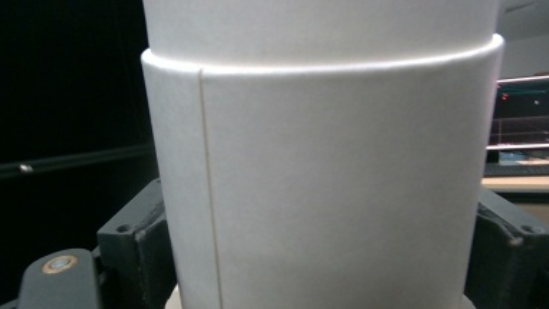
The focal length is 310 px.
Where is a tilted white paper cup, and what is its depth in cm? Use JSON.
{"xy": [325, 178], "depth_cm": 4.6}
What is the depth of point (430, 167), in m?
0.05
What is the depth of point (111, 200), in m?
1.15
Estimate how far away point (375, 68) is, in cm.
4.1
